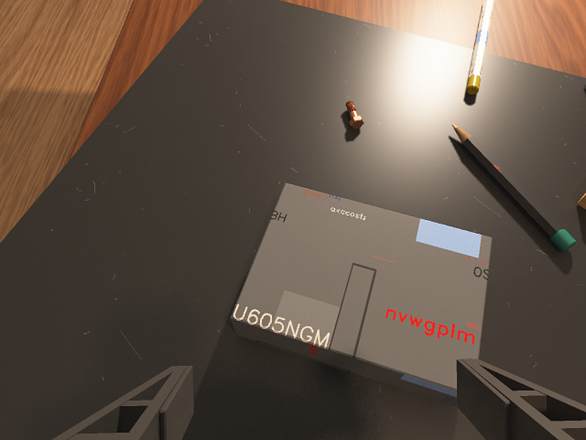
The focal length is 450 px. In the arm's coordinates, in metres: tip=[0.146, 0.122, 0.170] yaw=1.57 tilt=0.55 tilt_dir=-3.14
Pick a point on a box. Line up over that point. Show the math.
Box: pixel (367, 291)
Going straight down, the gripper lands at: (311, 428)
Offset right in the image ~ 0.032 m
Offset up in the image ~ 0.062 m
Image right, in the arm's axes = (cos(yaw), sin(yaw)) = (cos(1.57), sin(1.57)) = (0.001, 1.000)
Image up, in the arm's axes = (-sin(yaw), cos(yaw)) = (-1.000, 0.001)
Move = offset right * image right + offset up * image up = 0.032 * (0.001, 1.000) + 0.062 * (-1.000, 0.001) = (-0.062, 0.032) m
New position = tip + move = (0.146, 0.122) + (-0.062, 0.032) = (0.084, 0.154) m
Distance to move = sqrt((-0.062)**2 + 0.032**2) = 0.070 m
Lined up before moving (within 0.02 m)? 0.070 >= 0.02, so no
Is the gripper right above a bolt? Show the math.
Bolt: pixel (353, 115)
Going straight down, the gripper lands at: (311, 428)
Offset right in the image ~ 0.041 m
Offset up in the image ~ 0.212 m
Image right, in the arm's axes = (cos(yaw), sin(yaw)) = (cos(1.57), sin(1.57)) = (0.001, 1.000)
Image up, in the arm's axes = (-sin(yaw), cos(yaw)) = (-1.000, 0.001)
Move = offset right * image right + offset up * image up = 0.041 * (0.001, 1.000) + 0.212 * (-1.000, 0.001) = (-0.212, 0.041) m
New position = tip + move = (0.146, 0.122) + (-0.212, 0.041) = (-0.066, 0.163) m
Distance to move = sqrt((-0.212)**2 + 0.041**2) = 0.216 m
Lined up (within 0.02 m)? 0.216 >= 0.02, so no
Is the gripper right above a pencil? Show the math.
Pencil: pixel (480, 48)
Going straight down, the gripper lands at: (311, 428)
Offset right in the image ~ 0.153 m
Offset up in the image ~ 0.283 m
Image right, in the arm's axes = (cos(yaw), sin(yaw)) = (cos(1.57), sin(1.57)) = (0.001, 1.000)
Image up, in the arm's axes = (-sin(yaw), cos(yaw)) = (-1.000, 0.001)
Move = offset right * image right + offset up * image up = 0.153 * (0.001, 1.000) + 0.283 * (-1.000, 0.001) = (-0.283, 0.153) m
New position = tip + move = (0.146, 0.122) + (-0.283, 0.153) = (-0.137, 0.275) m
Distance to move = sqrt((-0.283)**2 + 0.153**2) = 0.322 m
Lined up (within 0.02 m)? 0.322 >= 0.02, so no
